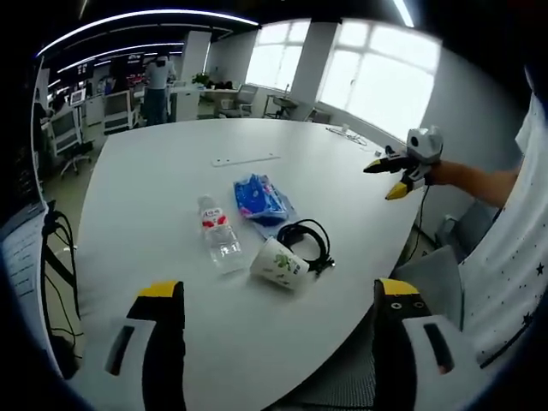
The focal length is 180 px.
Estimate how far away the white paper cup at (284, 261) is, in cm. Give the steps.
Real span ≈ 5.5 cm
Endpoints: (273, 281), (291, 251)
Span in pixels = √((291 − 273)² + (281 − 251)²) = 35 px
Distance from the camera = focal length × real span / span in pixels = 180 × 5.5 / 35 = 28.3 cm
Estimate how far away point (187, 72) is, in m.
3.931
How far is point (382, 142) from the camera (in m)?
2.135
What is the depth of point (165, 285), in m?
0.081
